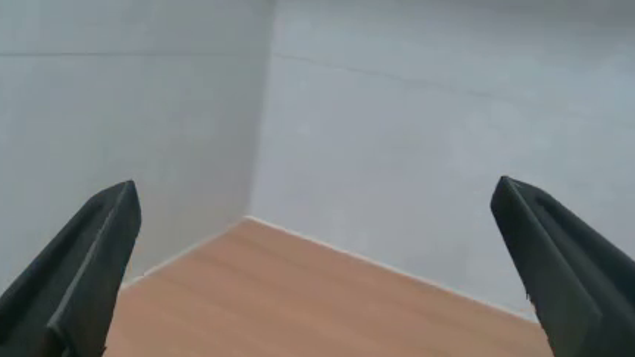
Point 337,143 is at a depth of 104.1 cm.
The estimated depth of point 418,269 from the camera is 102.8 cm.
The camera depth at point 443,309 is 93.8 cm.
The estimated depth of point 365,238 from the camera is 106.2 cm.
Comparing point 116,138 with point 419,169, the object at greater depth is point 419,169.
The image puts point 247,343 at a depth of 72.7 cm.
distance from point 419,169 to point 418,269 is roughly 21.8 cm
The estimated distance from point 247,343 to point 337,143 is 48.3 cm.
